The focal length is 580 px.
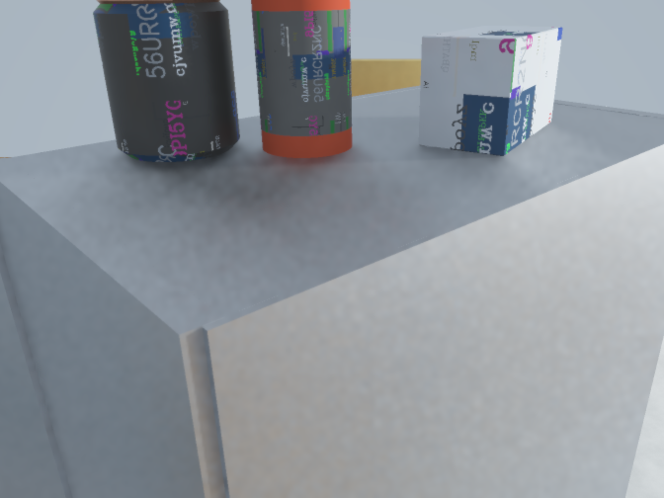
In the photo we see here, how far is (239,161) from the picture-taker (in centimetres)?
39.7

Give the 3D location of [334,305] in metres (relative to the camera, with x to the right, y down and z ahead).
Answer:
(0.001, 0.023, 0.238)

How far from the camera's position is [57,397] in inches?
17.14

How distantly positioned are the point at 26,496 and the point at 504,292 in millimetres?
552

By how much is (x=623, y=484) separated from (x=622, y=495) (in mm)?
17

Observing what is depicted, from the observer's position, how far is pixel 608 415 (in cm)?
51.3

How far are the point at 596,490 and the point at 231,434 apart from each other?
1.561ft

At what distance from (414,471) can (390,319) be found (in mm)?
107

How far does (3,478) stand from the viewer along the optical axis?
0.647 metres

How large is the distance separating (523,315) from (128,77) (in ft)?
0.939

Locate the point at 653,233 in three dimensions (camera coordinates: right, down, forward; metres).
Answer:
(0.255, -0.012, 0.452)

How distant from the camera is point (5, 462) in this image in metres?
0.619

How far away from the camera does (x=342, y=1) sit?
0.374 meters

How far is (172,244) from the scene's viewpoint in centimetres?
27.0

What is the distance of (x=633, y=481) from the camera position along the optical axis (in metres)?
0.745

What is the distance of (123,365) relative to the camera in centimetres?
26.6

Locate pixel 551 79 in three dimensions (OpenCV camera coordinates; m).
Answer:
(0.176, -0.135, 0.459)
